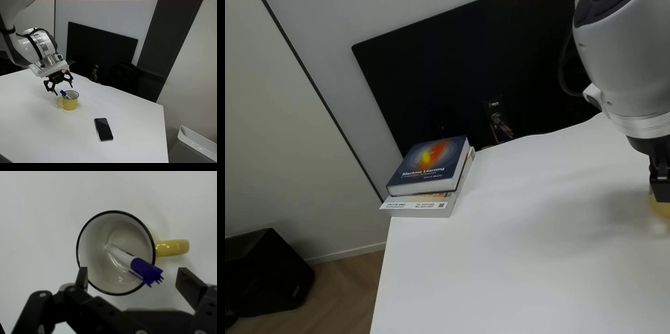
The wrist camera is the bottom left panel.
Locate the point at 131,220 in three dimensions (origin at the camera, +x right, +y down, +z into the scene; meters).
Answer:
(0.025, -0.034, 0.180)

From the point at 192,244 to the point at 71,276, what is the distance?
21.4 cm

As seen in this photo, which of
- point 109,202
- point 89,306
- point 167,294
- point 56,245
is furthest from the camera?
point 56,245

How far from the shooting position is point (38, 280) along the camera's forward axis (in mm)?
358

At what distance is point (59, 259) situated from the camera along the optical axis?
330 mm

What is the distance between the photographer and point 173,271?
0.246m

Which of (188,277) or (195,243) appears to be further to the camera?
(195,243)

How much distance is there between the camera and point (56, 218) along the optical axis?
0.323m

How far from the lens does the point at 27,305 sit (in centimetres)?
9.6

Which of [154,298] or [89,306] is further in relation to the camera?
[154,298]

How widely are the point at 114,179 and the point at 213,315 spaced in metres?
0.241

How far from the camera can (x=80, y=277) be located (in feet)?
0.438

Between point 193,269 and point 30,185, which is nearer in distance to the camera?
point 193,269

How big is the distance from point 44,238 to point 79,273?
231 mm

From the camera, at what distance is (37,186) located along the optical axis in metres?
0.335

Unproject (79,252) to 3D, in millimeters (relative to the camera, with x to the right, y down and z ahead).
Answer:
(-37, 0, 205)

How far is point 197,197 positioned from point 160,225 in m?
0.058

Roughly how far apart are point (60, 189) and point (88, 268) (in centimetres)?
18.6

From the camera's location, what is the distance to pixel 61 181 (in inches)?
12.20

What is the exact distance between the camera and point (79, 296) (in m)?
0.107

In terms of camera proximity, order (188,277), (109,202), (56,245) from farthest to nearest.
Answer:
(56,245) → (109,202) → (188,277)

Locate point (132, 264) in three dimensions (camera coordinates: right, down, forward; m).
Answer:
(0.025, 0.013, 0.179)

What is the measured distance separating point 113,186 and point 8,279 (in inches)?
13.13
